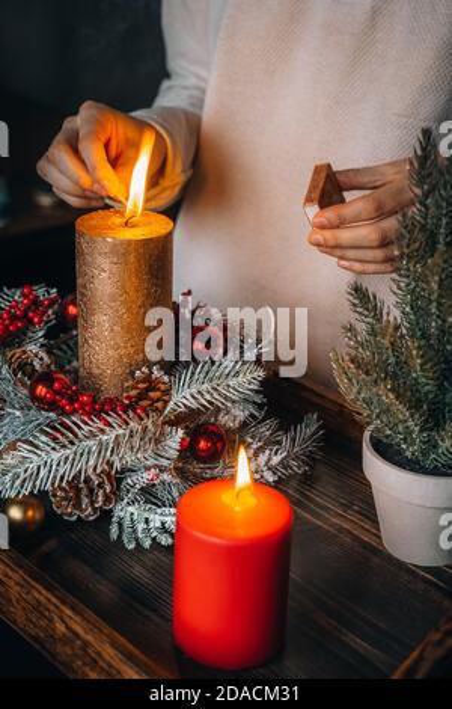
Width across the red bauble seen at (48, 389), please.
Around 2.9 cm across.

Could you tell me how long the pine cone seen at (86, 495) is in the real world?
I'd put the pine cone seen at (86, 495) at 4.5 cm.

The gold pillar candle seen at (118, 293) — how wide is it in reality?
My estimate is 6.6 cm.

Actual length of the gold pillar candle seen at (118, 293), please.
12.5 cm.

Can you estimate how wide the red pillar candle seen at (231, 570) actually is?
I'd estimate 6.6 cm.

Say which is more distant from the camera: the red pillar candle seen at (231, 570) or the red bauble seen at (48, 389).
The red bauble is further.

